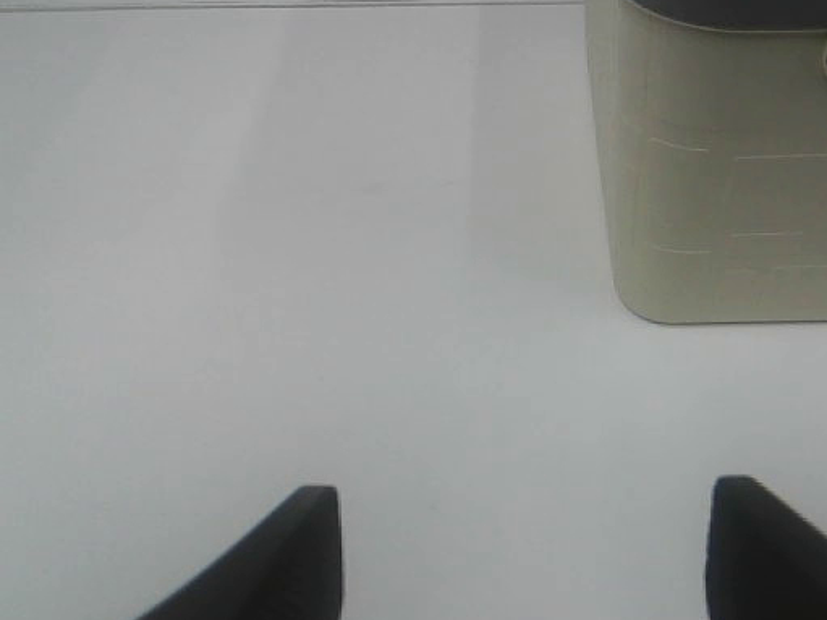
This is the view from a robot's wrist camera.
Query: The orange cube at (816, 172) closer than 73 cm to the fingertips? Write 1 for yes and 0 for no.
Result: Orange cube not visible.
